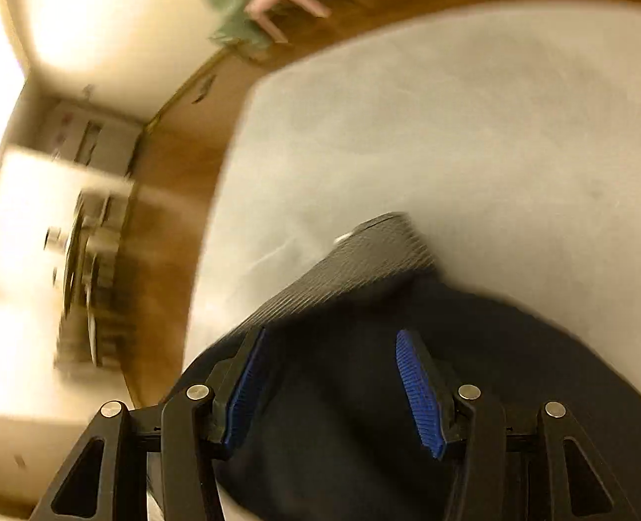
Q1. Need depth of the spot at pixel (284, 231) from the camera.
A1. approximately 332 mm

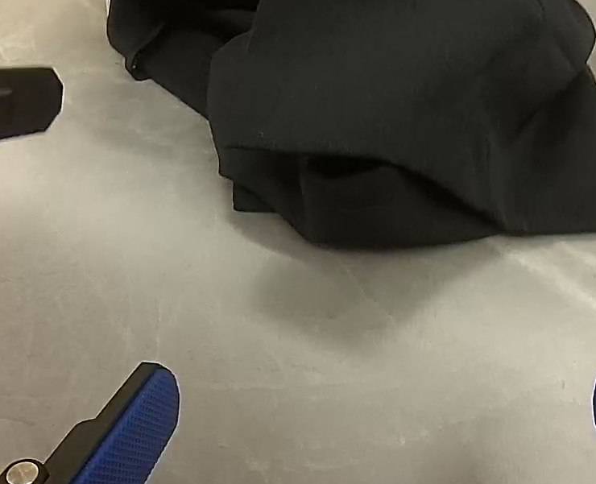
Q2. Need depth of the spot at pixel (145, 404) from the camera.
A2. approximately 99 mm

